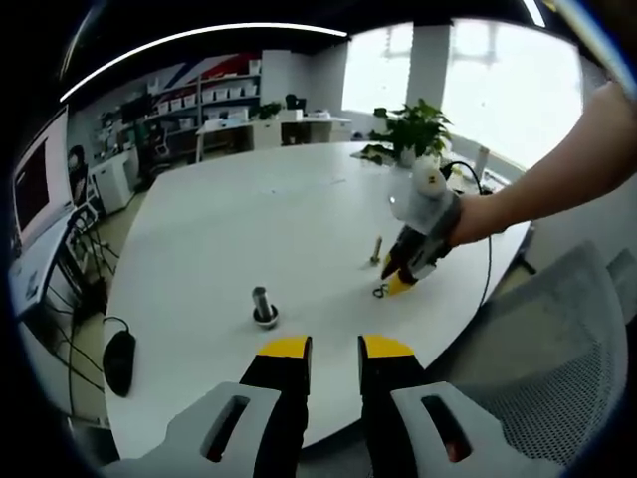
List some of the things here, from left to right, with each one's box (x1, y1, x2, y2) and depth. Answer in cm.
- white desk: [106, 142, 488, 458]; 36.9 cm
- white storage bin: [183, 94, 196, 108]; 309.0 cm
- white desk: [195, 117, 351, 162]; 297.6 cm
- white storage bin: [201, 89, 215, 103]; 326.4 cm
- white storage bin: [215, 88, 229, 101]; 340.6 cm
- white storage bin: [244, 85, 257, 97]; 367.8 cm
- green potted plant: [250, 102, 283, 120]; 261.4 cm
- white cabinet: [252, 120, 282, 150]; 252.7 cm
- metal bolt: [252, 287, 273, 321]; 25.6 cm
- green potted plant: [363, 99, 451, 167]; 80.6 cm

